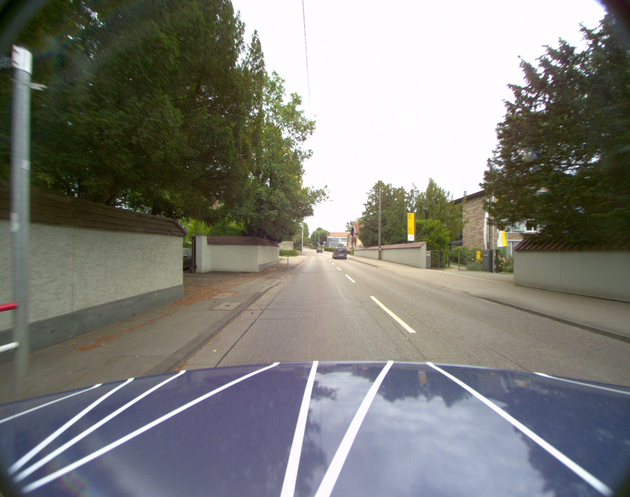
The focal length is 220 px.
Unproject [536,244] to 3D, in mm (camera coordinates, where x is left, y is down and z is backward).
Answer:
(-8453, -257, -8500)

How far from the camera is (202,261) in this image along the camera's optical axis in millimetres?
12741

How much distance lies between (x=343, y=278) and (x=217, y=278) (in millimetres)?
6811

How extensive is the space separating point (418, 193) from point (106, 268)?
28.3 m

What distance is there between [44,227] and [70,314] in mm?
1404

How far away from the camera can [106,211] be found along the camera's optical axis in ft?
15.4

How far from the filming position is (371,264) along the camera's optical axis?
22996mm

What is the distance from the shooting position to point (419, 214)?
21884 millimetres

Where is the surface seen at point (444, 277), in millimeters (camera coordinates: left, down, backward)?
(-7766, 1572, -13393)

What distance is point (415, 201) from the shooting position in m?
26.8

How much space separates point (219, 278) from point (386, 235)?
30018 mm

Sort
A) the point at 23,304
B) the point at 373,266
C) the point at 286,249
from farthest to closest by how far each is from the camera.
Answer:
1. the point at 286,249
2. the point at 373,266
3. the point at 23,304

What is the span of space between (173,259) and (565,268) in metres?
12.3

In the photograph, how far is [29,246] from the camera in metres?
2.99

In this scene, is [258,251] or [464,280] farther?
[258,251]

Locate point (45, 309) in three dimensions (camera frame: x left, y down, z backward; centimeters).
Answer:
(390, 85, -319)

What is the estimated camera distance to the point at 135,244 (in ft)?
15.6

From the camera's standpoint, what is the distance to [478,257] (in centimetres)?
2496

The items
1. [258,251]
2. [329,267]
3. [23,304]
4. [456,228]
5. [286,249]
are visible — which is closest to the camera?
[23,304]

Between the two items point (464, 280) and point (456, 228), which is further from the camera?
point (456, 228)

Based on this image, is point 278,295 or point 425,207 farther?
point 425,207

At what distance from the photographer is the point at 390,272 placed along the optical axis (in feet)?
53.2

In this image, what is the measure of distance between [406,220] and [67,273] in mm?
24886
